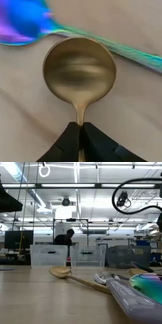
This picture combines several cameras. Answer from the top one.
the gold spoon at [79, 68] - width: 3.8 centimetres
